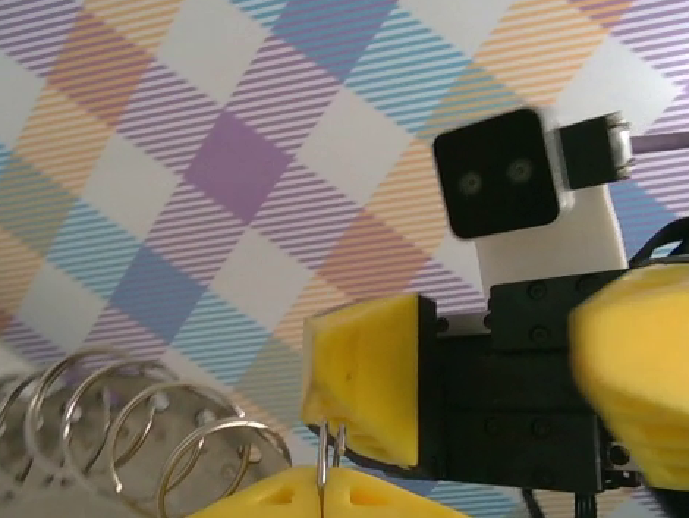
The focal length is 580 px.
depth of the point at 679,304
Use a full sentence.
The point at 679,304 appears at a camera distance of 11.6 centimeters.
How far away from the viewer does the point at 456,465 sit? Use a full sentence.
As far as I can tell, the point at 456,465 is 19.7 centimeters from the camera.
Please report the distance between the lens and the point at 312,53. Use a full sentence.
The estimated depth of the point at 312,53 from the camera is 57.4 centimeters.
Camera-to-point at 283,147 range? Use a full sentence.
The depth of the point at 283,147 is 59.8 centimeters.
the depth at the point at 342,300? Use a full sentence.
The distance from the camera to the point at 342,300 is 63.2 centimeters.
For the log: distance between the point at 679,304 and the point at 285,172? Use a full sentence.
The distance separating the point at 679,304 and the point at 285,172 is roughly 51.5 centimeters.
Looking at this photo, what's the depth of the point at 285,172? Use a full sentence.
The depth of the point at 285,172 is 60.5 centimeters.
